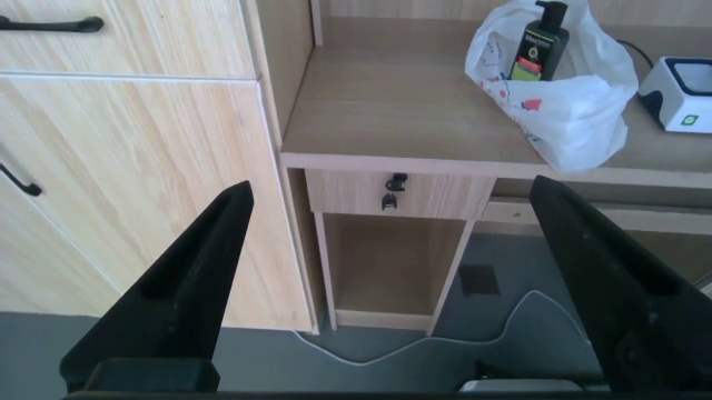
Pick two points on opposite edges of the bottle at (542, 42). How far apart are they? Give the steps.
True size ~ 6.5 cm
Endpoints: (522, 35), (563, 50)
Apparent size = sqrt((563 - 522)**2 + (50 - 35)**2) = 44 px
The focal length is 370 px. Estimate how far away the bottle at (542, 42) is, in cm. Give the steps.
Distance = focal length * true size / apparent size = 370 * 6.5 / 44 = 54.7 cm
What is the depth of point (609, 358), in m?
0.089
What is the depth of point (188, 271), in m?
0.092
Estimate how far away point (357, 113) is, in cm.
57.3
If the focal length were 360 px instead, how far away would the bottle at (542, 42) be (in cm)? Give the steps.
Distance = focal length * true size / apparent size = 360 * 6.5 / 44 = 53.2 cm
